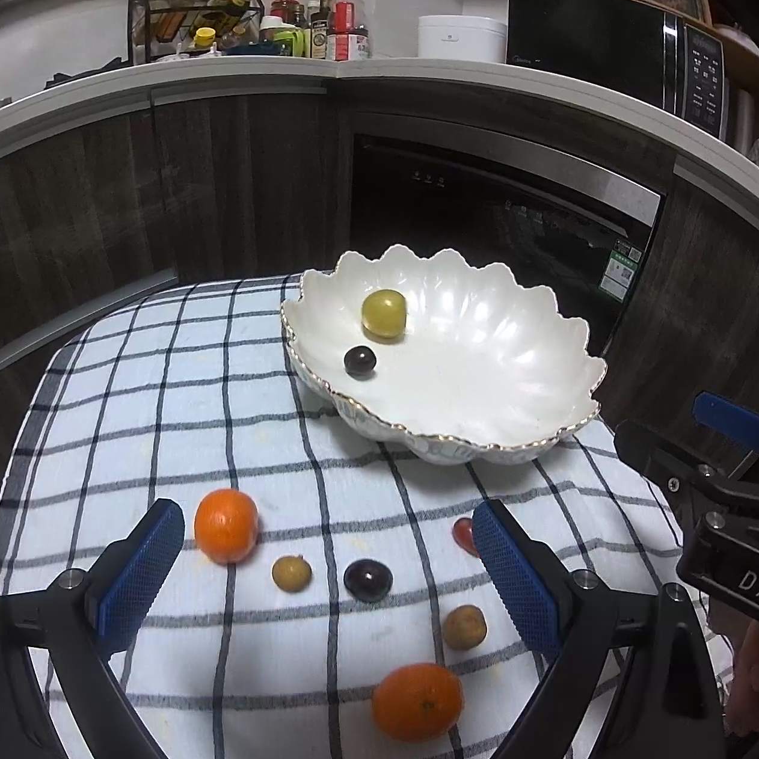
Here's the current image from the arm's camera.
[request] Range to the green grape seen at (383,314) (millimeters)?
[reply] 340 mm
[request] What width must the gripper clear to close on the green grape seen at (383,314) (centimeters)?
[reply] 4.4 cm
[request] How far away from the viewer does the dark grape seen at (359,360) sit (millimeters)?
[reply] 314 mm
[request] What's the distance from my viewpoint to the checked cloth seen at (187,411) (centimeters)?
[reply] 30.4 cm
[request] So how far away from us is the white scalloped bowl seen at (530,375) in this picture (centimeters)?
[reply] 32.5 cm
